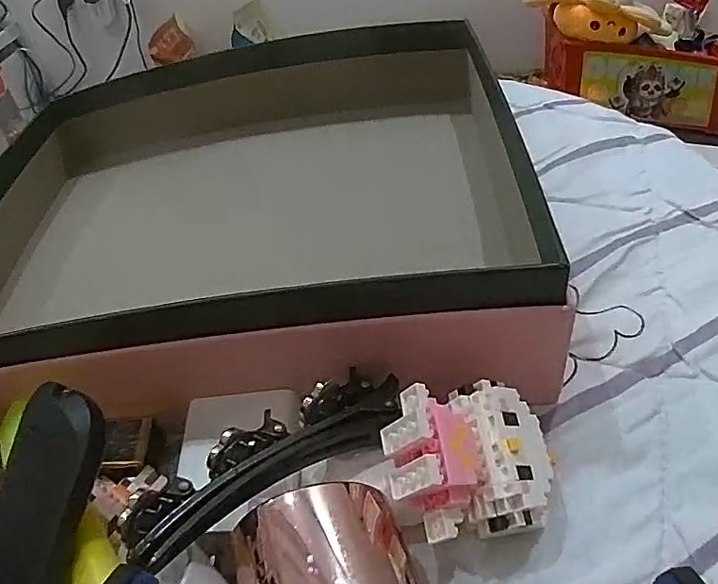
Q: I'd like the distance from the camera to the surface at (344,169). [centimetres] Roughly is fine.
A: 31
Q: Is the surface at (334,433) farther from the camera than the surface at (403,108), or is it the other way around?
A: surface at (403,108)
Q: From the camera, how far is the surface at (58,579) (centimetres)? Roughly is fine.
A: 12
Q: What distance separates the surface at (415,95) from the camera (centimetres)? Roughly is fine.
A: 35
